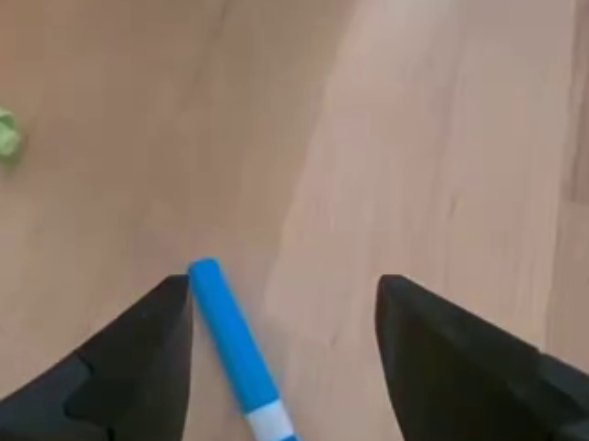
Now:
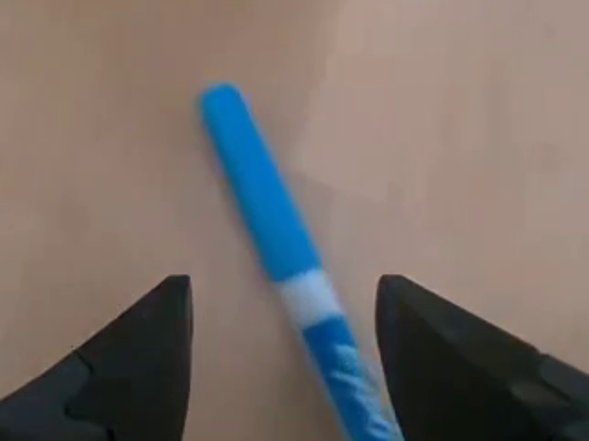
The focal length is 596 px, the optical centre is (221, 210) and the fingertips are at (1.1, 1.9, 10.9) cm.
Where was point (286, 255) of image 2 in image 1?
[253, 389]
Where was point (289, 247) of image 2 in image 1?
[256, 383]
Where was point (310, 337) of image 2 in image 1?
out of view
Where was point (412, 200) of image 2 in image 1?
[350, 342]
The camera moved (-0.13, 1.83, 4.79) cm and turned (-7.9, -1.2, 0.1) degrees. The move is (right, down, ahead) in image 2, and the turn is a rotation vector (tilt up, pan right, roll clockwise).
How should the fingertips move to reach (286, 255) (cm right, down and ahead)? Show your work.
Same point in image 1: (253, 389)
Lens distortion: small
Corrected for the turn = (253, 389) rotated by (7.9, 1.2, -0.1) degrees = (265, 303)
Parallax in y = 303 - 255 = 48 px
Pixels from centre = 303 - 210 = 93 px
Depth = (focal length * move down - pixels from centre * move ahead) / parallax = (596 * 1.83 - 93 * 4.79) / 48 = (1090.68 - 445.47) / 48 = 645.21 / 48 = 13.4 cm
Right of the camera = (x - centre x) * depth / focal length = (286 - 221) * 13.4 / 596 = 1.5 cm
Down from the camera = (y - centre y) * depth / focal length = (255 - 210) * 13.4 / 596 = 1.0 cm
Offset = (right, down, depth) - fingertips = (1.5, 1.0, 13.4) - (1.1, 1.9, 10.9) = (0.4, -0.9, 2.5) cm
If I closed now, would that point be between the fingertips? no
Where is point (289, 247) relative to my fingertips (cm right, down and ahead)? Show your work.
Same point in image 1: (256, 383)
Lens distortion: small
Corrected for the turn = (256, 383) rotated by (7.9, 1.2, -0.1) degrees = (268, 297)
Parallax in y = 297 - 247 = 50 px
Pixels from centre = 297 - 210 = 87 px
Depth = (focal length * move down - pixels from centre * move ahead) / parallax = (596 * 1.83 - 87 * 4.79) / 50 = (1090.68 - 416.73) / 50 = 673.95 / 50 = 13.5 cm
Right of the camera = (x - centre x) * depth / focal length = (289 - 221) * 13.5 / 596 = 1.5 cm
Down from the camera = (y - centre y) * depth / focal length = (247 - 210) * 13.5 / 596 = 0.8 cm
Offset = (right, down, depth) - fingertips = (1.5, 0.8, 13.5) - (1.1, 1.9, 10.9) = (0.4, -1.1, 2.6) cm
If I closed now, would that point be between the fingertips? no
